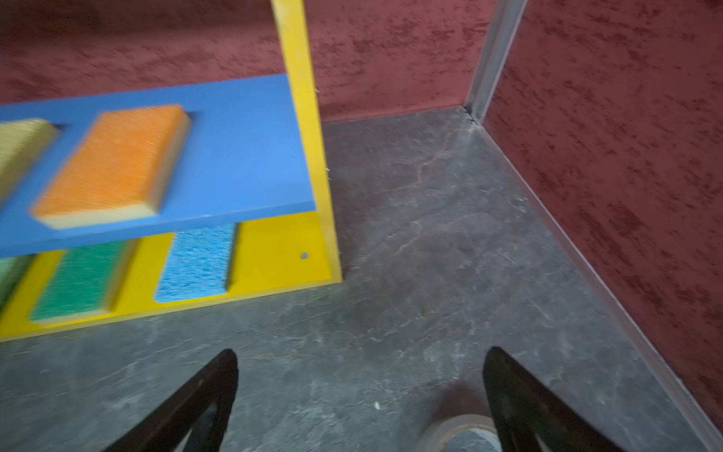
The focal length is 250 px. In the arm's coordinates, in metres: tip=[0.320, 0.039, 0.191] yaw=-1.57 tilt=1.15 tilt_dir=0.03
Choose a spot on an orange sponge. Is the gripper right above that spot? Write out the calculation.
Orange sponge: pixel (109, 187)
Spot straight below the gripper: (364, 409)
Gap right in the picture ≈ -0.167 m
Gap up in the picture ≈ 0.106 m
Picture right, in the arm's axes = (cos(yaw), sin(yaw)) = (cos(-1.57), sin(-1.57)) = (0.001, -1.000)
Picture up, in the arm's axes = (-sin(yaw), cos(yaw)) = (1.000, 0.001)
Move = gap right · picture right + gap up · picture up = -0.167 · (0.001, -1.000) + 0.106 · (1.000, 0.001) = (0.106, 0.167) m
Target = tip + move = (0.320, 0.039) + (0.106, 0.167) = (0.426, 0.206) m
Length of the move = √(0.106² + 0.167²) = 0.198 m
Lined up (within 0.02 m)? 0.198 ≥ 0.02, so no
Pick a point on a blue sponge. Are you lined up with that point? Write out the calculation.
Blue sponge: pixel (194, 275)
Spot straight below the gripper: (364, 409)
Gap right in the picture ≈ -0.188 m
Gap up in the picture ≈ 0.116 m
Picture right, in the arm's axes = (cos(yaw), sin(yaw)) = (cos(-1.57), sin(-1.57)) = (0.001, -1.000)
Picture up, in the arm's axes = (-sin(yaw), cos(yaw)) = (1.000, 0.001)
Move = gap right · picture right + gap up · picture up = -0.188 · (0.001, -1.000) + 0.116 · (1.000, 0.001) = (0.116, 0.188) m
Target = tip + move = (0.320, 0.039) + (0.116, 0.188) = (0.436, 0.227) m
Length of the move = √(0.116² + 0.188²) = 0.221 m
Lined up (within 0.02 m)? 0.221 ≥ 0.02, so no
